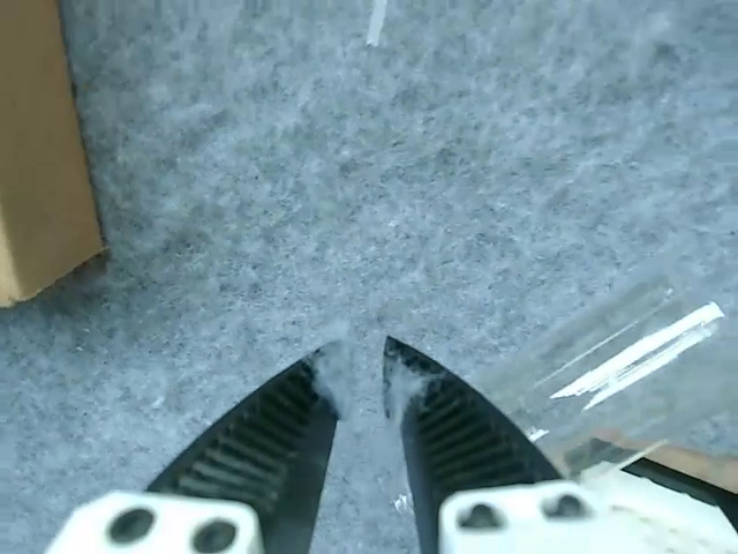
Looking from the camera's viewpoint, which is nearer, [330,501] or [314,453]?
[314,453]

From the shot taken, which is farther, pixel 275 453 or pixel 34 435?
pixel 34 435

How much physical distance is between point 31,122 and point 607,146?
0.511 feet

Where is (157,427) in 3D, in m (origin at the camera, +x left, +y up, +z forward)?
(0.080, -0.058, 0.199)

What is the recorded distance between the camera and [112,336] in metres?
0.186

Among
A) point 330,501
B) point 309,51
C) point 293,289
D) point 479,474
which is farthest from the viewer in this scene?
point 330,501

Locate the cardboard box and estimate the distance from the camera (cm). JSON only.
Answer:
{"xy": [40, 150], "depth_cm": 14.0}

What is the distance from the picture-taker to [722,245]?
0.154m

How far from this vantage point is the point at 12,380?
7.79 inches

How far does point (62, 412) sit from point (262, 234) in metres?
0.112

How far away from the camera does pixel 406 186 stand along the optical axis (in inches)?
6.16

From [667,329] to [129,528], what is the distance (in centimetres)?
15.8

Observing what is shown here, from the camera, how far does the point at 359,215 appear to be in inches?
6.34

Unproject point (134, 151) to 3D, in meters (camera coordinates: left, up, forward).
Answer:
(0.072, 0.038, 0.160)

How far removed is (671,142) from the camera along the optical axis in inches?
5.70

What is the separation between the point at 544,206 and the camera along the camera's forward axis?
0.507ft

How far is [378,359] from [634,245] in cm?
8.8

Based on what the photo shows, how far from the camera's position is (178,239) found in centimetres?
17.0
